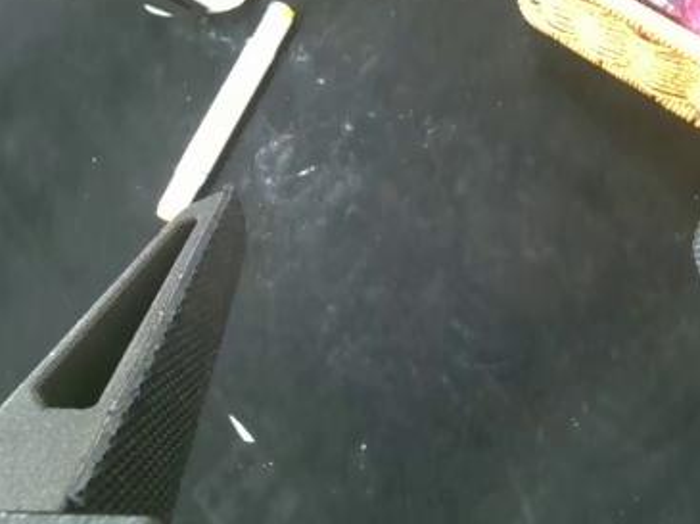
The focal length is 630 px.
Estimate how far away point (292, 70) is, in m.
0.390
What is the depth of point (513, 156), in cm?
32.4
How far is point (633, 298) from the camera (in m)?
0.286
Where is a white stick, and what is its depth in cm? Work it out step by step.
Position in the image: (242, 83)
Endpoints: (165, 220), (285, 6)
Apparent span = √((285 − 165)² + (220 − 6)²) = 245 px
Actual span ≈ 15.5 cm
Distance = focal length × actual span / apparent span = 630 × 15.5 / 245 = 39.9 cm
